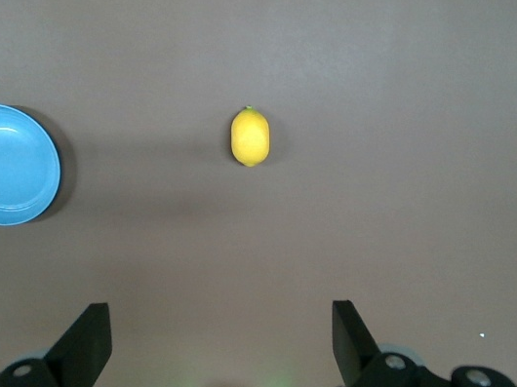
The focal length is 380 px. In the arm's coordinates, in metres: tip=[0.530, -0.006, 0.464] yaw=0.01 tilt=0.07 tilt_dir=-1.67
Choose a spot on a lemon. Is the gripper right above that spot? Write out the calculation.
Lemon: pixel (250, 126)
Going straight down, the gripper lands at: (239, 157)
Offset right in the picture ≈ 0.017 m
Offset up in the picture ≈ 0.048 m
Picture right, in the arm's axes = (cos(yaw), sin(yaw)) = (cos(0.01), sin(0.01)) = (1.000, 0.010)
Picture up, in the arm's axes = (-sin(yaw), cos(yaw)) = (-0.010, 1.000)
Move = offset right × picture right + offset up × picture up = 0.017 × (1.000, 0.010) + 0.048 × (-0.010, 1.000) = (0.017, 0.048) m
Target = tip + move = (0.530, -0.006) + (0.017, 0.048) = (0.547, 0.042) m
Distance to move = √(0.017² + 0.048²) = 0.051 m
Lined up (within 0.02 m)? 0.051 ≥ 0.02, so no
